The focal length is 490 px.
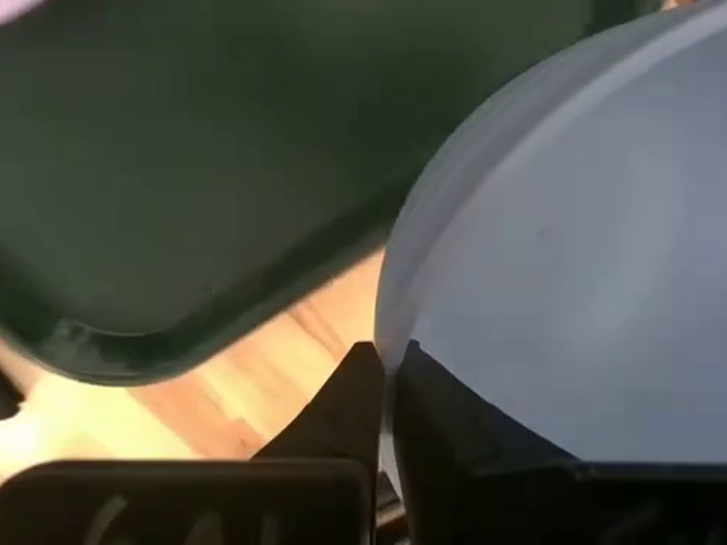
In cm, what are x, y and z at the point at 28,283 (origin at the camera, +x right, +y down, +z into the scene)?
(-17.4, 0.6, 24.4)

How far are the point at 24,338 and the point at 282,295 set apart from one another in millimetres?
135

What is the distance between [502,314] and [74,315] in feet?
0.73

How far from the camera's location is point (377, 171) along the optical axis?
247 millimetres

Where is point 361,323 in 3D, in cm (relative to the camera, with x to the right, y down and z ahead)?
(-0.2, 3.0, 29.3)

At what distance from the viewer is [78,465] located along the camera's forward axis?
0.04m

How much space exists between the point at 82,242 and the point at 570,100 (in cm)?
23.8

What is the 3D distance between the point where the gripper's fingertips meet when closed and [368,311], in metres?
0.18

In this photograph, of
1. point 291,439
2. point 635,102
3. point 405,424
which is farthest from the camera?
point 635,102

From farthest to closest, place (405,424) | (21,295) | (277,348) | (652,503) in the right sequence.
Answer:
(277,348)
(21,295)
(405,424)
(652,503)

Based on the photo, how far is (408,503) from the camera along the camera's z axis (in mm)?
85

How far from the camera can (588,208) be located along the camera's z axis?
15.3cm

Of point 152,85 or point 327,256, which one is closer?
point 152,85

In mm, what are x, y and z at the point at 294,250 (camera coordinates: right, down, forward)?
(-37, -12, 260)

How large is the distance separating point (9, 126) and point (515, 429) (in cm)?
24.5

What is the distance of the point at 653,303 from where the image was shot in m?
0.17

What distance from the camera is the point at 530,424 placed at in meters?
0.16

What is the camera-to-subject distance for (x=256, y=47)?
0.21 meters

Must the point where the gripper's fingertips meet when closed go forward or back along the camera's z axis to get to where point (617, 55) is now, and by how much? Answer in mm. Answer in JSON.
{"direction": "back", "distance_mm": 28}

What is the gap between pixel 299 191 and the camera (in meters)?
0.25

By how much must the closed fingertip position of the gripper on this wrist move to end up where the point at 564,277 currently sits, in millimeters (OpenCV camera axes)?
(61, -18, 54)

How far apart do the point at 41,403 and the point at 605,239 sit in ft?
1.03

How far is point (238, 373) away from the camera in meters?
0.30

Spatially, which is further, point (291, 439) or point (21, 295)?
point (21, 295)

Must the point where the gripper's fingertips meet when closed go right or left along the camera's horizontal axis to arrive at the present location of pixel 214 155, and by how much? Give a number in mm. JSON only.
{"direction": "left", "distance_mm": 75}

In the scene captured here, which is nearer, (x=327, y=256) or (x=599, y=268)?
(x=599, y=268)

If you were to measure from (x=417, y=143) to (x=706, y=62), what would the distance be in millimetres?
137
